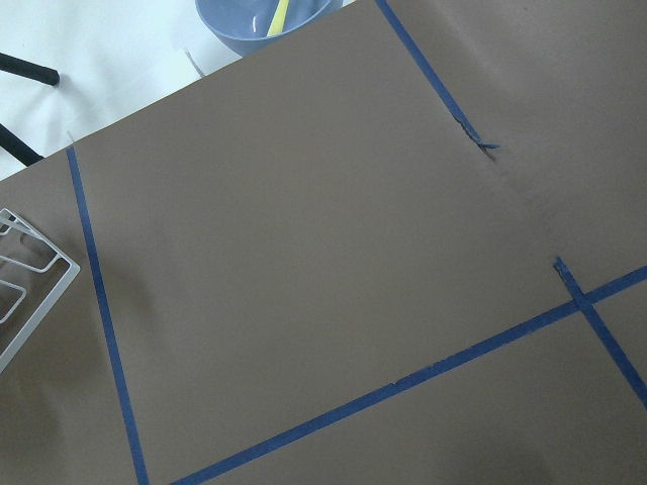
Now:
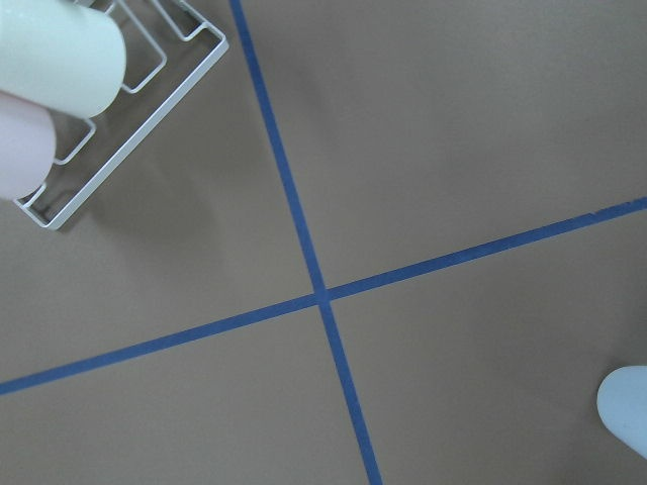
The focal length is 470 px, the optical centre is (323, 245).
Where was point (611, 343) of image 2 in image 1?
out of view
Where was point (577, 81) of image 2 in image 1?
[308, 302]
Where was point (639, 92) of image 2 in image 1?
[363, 296]
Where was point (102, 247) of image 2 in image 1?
out of view
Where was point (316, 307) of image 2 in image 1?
out of view
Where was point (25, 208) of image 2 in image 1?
out of view
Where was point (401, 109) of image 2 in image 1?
[169, 370]
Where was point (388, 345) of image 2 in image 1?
out of view
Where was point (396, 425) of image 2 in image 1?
out of view
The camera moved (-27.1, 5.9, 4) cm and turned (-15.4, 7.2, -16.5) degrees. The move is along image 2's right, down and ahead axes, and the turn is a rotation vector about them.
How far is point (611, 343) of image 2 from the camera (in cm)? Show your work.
Same point in image 1: out of view, so can't triangulate
Depth ~ 36.1 cm
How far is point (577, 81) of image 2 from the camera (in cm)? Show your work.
Same point in image 1: (308, 302)
Lens distortion: small
With the camera's turn undone = (308, 302) rotated by (15.4, -7.2, 16.5) degrees = (251, 161)
Shift in x = 251 - 577 = -326 px
Pixels from centre = 251 - 323 = -72 px
Depth = (focal length * move right - pixels from centre * move ahead) / shift = (470 * (-27.1) - (-72) * 4) / (-326) = (-12737 - (-288)) / (-326) = -12449 / (-326) = 38.2 cm
